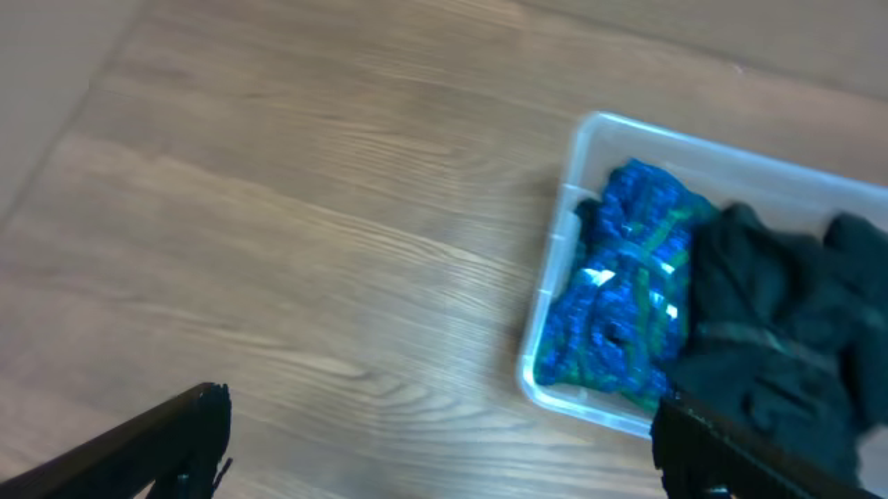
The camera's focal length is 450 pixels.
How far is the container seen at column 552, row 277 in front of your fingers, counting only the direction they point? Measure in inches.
about 10.4 in
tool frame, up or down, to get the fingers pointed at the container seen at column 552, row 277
down
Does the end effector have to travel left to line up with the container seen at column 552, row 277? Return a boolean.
false
